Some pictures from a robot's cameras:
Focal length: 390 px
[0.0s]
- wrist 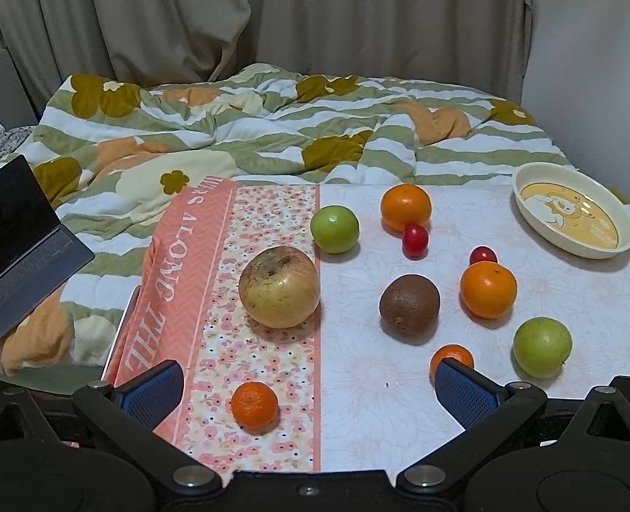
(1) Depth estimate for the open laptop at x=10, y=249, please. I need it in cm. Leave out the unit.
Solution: 70.2
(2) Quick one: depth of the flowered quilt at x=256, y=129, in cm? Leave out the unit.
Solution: 100.1
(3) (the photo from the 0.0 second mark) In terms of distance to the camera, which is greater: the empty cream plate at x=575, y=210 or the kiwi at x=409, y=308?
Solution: empty cream plate
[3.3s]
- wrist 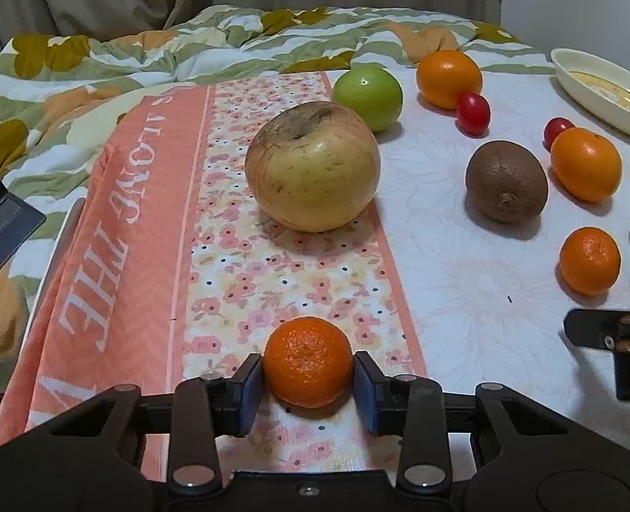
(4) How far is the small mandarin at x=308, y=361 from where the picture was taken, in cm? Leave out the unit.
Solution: 13.8
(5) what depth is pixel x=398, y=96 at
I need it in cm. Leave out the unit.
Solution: 26.5
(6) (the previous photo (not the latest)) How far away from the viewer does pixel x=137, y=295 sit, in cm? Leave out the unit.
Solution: 34.1
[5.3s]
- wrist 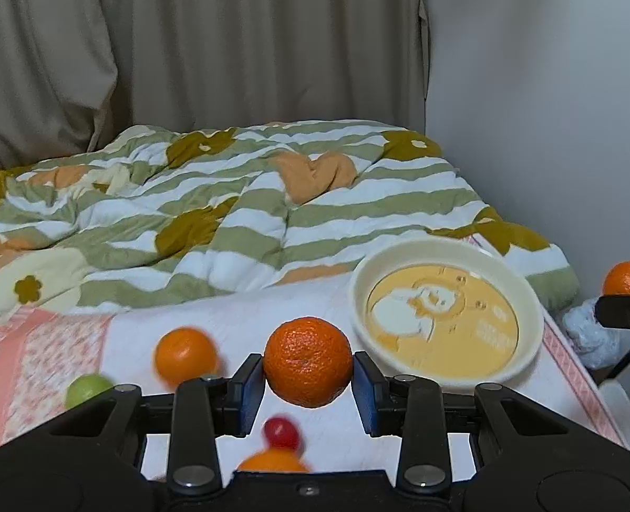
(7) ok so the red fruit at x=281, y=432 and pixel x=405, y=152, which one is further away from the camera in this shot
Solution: pixel x=405, y=152
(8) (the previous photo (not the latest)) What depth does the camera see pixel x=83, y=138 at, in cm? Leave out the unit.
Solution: 62.1
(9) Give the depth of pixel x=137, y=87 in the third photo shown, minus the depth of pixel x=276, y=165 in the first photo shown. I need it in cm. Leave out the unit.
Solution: 31.6
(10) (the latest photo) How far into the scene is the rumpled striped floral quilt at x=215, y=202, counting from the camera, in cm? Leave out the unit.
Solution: 90.0
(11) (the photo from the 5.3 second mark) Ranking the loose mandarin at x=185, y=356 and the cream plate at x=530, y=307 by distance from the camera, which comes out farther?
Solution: cream plate
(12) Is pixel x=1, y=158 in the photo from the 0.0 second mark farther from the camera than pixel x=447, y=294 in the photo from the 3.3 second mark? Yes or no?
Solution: Yes
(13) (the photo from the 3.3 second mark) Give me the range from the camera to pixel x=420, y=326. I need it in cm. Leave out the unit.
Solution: 17.8
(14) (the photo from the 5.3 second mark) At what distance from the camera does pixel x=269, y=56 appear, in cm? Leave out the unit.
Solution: 125.5
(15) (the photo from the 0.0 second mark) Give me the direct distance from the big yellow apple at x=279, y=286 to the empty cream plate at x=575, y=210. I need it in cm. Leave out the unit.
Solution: 45.2
